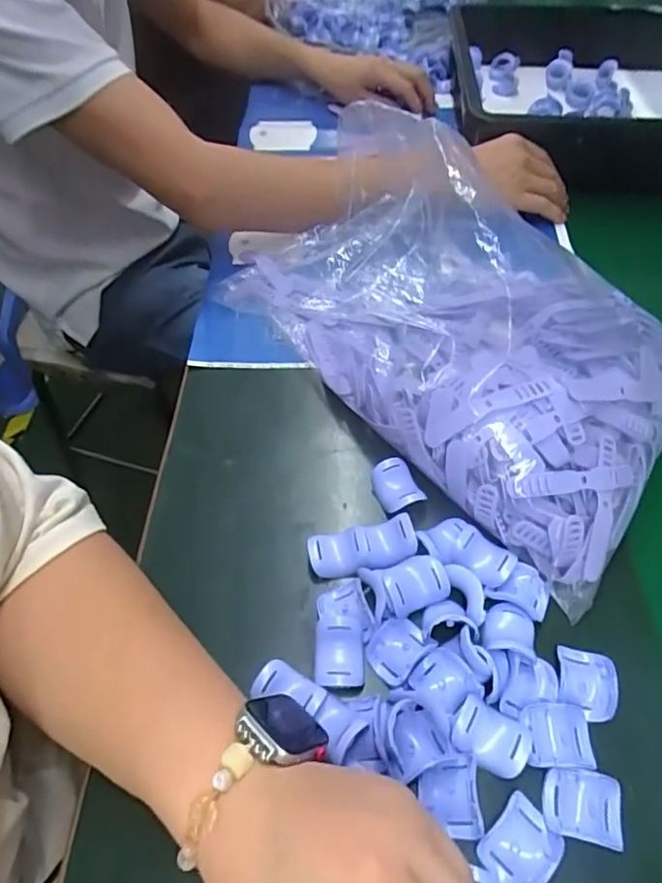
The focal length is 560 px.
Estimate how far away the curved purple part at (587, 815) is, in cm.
28.2
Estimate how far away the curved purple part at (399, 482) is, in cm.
39.9
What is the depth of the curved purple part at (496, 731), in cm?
30.0
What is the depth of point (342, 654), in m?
0.32
